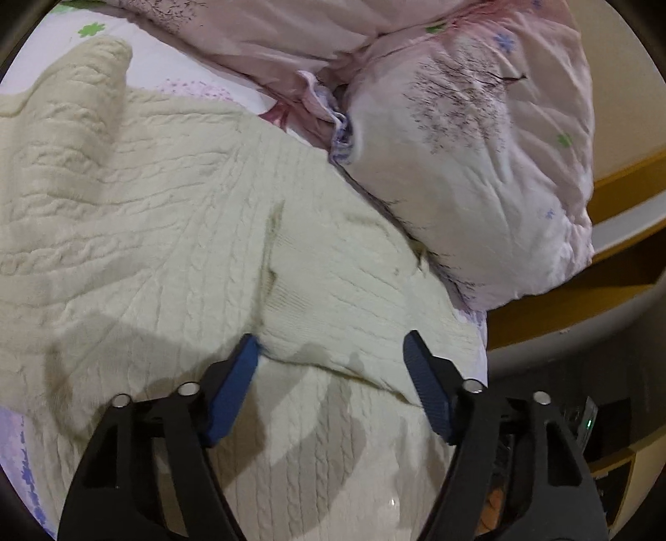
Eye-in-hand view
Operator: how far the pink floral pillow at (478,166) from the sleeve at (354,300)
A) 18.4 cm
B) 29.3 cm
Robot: A) 18.4 cm
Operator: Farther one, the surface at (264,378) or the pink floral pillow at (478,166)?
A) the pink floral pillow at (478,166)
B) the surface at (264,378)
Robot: A) the pink floral pillow at (478,166)
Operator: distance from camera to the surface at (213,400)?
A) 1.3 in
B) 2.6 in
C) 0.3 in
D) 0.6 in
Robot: B) 2.6 in
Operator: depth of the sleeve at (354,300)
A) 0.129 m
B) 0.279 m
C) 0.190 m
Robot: C) 0.190 m
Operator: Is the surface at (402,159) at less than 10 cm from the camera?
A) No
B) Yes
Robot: A) No
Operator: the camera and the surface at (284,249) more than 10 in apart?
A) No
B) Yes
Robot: A) No
